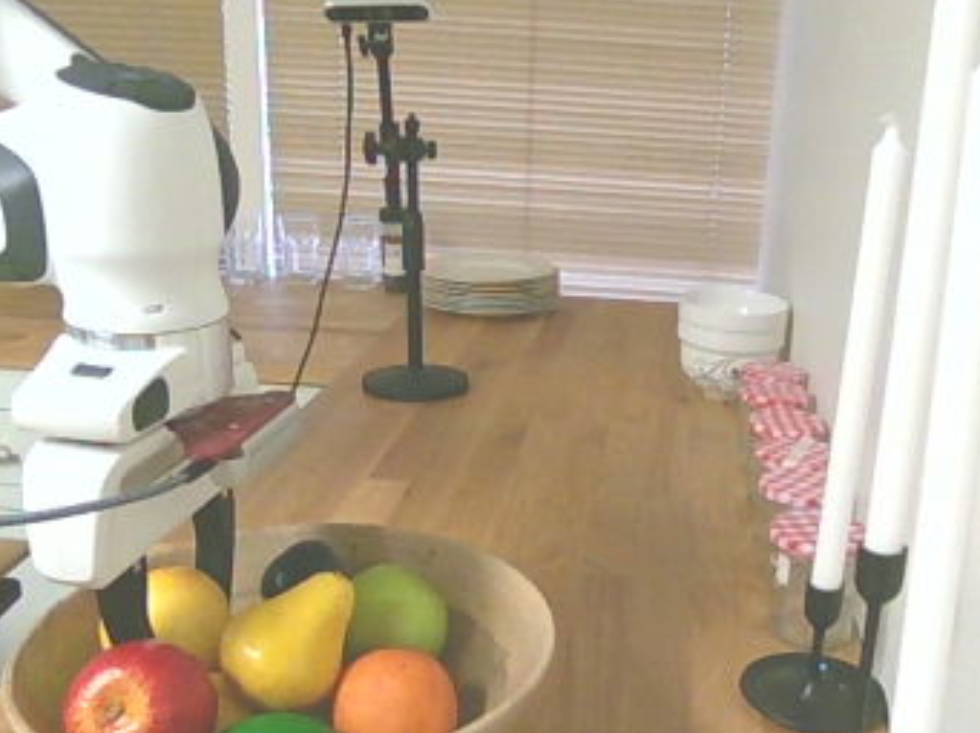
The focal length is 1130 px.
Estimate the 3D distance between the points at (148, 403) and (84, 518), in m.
0.066
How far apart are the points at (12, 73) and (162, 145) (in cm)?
24.7
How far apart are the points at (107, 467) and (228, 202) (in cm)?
21.4
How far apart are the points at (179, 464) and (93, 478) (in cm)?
8.8
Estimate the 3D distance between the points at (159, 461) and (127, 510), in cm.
4.0
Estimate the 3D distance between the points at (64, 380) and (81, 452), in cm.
4.0
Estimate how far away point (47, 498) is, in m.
0.571
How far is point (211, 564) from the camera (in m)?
0.735
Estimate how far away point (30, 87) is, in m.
0.735
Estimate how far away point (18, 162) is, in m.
0.585
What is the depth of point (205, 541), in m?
0.729
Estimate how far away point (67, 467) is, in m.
0.568
